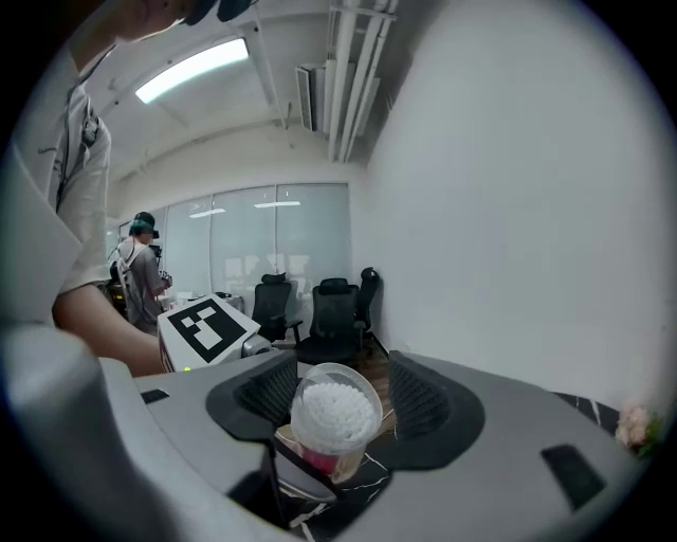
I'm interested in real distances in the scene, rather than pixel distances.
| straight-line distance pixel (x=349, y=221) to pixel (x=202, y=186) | 2.89 m. |
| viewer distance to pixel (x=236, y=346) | 0.12 m. |
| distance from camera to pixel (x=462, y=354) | 0.73 m. |
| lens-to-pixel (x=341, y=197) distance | 2.50 m. |
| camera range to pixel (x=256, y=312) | 2.08 m. |
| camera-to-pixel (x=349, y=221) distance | 2.53 m. |
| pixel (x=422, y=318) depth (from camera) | 1.17 m. |
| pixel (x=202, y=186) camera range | 2.26 m. |
